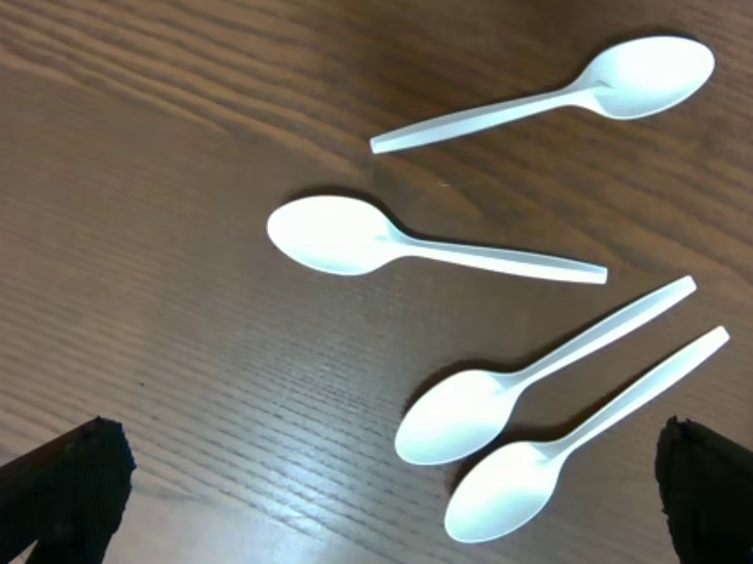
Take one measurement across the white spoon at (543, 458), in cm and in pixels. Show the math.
True size ≈ 15.1 cm
Endpoints: (451, 533), (687, 344)
Size in the image = √((687 − 451)² + (533 − 344)²) = 302 px
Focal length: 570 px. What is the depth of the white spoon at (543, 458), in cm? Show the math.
Distance from the camera = focal length × true size ÷ size in the image = 570 × 15.1 ÷ 302 = 28.5 cm
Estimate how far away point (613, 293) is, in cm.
28.3
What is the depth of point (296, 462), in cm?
28.7
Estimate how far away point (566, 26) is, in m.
0.285
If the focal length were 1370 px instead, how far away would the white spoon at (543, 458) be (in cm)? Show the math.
Distance from the camera = focal length × true size ÷ size in the image = 1370 × 15.1 ÷ 302 = 68.5 cm
